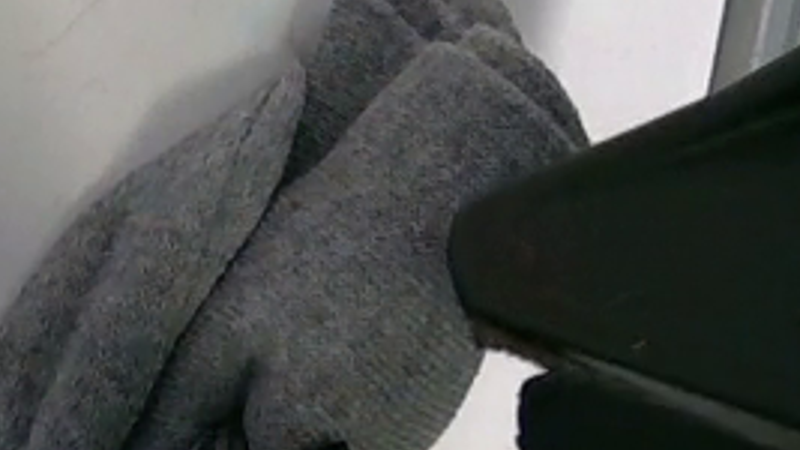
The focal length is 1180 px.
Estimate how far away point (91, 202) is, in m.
0.148
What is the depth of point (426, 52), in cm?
14.0
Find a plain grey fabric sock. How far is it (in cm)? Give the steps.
Pixel: (334, 337)
Opposite edges: (70, 233), (451, 415)
Span in the image = √((451 - 70)² + (415 - 233)²) = 422 px
Actual span ≈ 5.2 cm
Depth = focal length · actual span / span in the image = 1180 · 5.2 / 422 = 14.5 cm
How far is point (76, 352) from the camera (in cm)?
13.9
